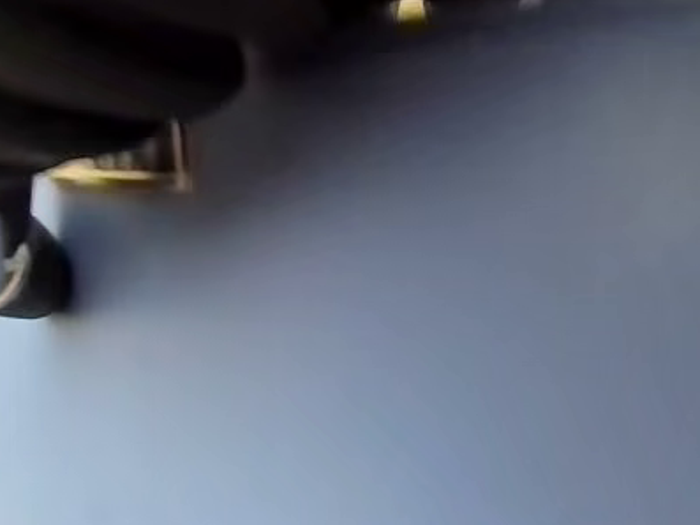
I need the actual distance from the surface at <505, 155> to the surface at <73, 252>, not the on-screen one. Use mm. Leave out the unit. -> 104
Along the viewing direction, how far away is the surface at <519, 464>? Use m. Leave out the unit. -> 0.078
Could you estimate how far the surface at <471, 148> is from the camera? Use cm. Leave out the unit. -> 9.7
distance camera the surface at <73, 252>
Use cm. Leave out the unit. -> 13.6
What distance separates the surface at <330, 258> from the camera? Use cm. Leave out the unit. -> 10.3
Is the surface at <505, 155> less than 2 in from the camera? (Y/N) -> N
